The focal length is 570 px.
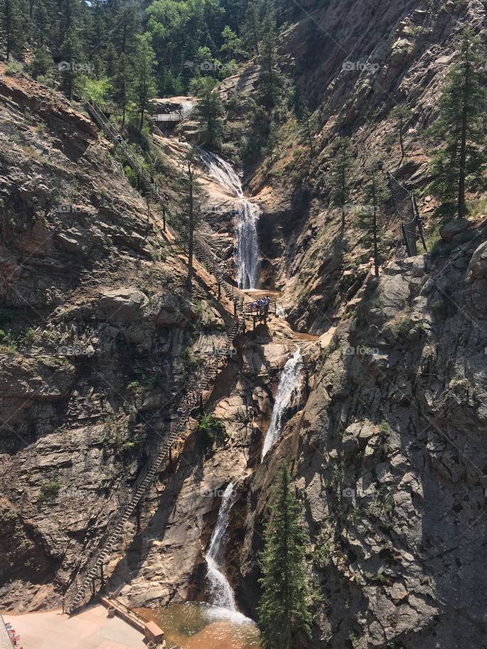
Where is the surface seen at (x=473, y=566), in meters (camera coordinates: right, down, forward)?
(8.24, 8.71, 21.38)

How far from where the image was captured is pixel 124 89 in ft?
167

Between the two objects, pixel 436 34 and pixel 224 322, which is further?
pixel 436 34

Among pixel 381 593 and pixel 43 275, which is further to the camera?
pixel 43 275

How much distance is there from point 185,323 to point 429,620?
827 inches

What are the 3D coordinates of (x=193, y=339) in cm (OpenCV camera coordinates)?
(-318, 92, 3572)

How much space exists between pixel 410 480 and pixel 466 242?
38.1 ft

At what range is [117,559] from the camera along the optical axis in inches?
1113

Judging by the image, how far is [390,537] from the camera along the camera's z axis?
22.8 meters

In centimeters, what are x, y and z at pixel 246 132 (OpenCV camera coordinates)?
(27, -2223, 6528)

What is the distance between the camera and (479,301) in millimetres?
24937

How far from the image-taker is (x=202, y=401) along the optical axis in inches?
1318

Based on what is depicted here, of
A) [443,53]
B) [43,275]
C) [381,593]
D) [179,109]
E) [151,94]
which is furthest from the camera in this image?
[179,109]

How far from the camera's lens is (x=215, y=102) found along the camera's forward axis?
2450 inches

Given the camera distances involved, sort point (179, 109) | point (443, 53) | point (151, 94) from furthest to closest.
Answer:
point (179, 109) > point (151, 94) > point (443, 53)

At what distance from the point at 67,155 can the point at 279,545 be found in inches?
1078

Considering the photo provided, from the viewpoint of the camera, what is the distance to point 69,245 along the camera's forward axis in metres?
33.5

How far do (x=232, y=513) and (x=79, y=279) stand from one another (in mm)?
15981

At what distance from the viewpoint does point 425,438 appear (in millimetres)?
24117

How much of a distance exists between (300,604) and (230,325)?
742 inches

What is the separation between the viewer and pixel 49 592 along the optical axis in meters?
26.6

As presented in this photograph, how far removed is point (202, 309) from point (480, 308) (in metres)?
17.6

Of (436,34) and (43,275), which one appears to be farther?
(436,34)
